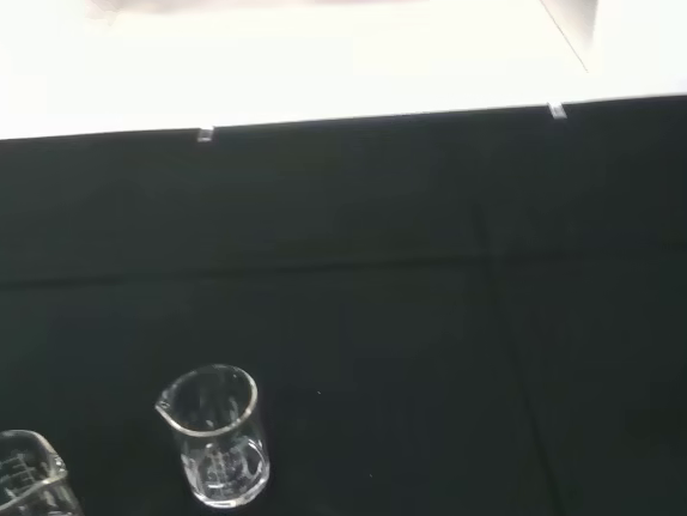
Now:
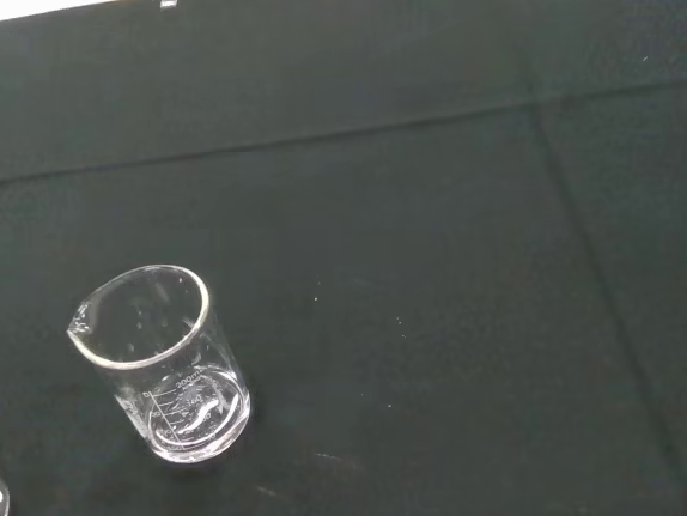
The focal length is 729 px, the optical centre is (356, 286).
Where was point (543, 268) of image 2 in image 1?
[487, 385]
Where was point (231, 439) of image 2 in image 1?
[255, 494]
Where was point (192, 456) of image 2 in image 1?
[226, 504]
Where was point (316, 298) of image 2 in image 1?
[319, 394]
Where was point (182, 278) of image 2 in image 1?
[236, 376]
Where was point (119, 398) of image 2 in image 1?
[183, 456]
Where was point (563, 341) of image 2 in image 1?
[497, 441]
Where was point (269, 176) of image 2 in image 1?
[286, 294]
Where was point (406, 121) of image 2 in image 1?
[392, 260]
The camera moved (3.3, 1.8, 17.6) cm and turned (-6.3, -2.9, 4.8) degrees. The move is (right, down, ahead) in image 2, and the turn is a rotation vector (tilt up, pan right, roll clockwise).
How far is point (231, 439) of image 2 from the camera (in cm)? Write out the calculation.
Same point in image 1: (255, 494)
Lens distortion: small
Corrected for the turn = (255, 494) rotated by (6.3, 2.9, -4.8) degrees = (308, 415)
Disparity in x = 308 − 231 = 77 px
Pixels from centre = 308 − 356 = -48 px
Depth = (focal length × move right − pixels from centre × move ahead) / disparity = (729 × 3.3 − (-48) × 17.6) / 77 = (2405.7 − (-844.8)) / 77 = 3250.5 / 77 = 42.2 cm
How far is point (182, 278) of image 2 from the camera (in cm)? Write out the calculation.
Same point in image 1: (236, 376)
Lens distortion: small
Corrected for the turn = (236, 376) rotated by (6.3, 2.9, -4.8) degrees = (279, 303)
Disparity in x = 279 − 182 = 97 px
Pixels from centre = 279 − 356 = -77 px
Depth = (focal length × move right − pixels from centre × move ahead) / disparity = (729 × 3.3 − (-77) × 17.6) / 97 = (2405.7 − (-1355.2)) / 97 = 3760.9 / 97 = 38.8 cm
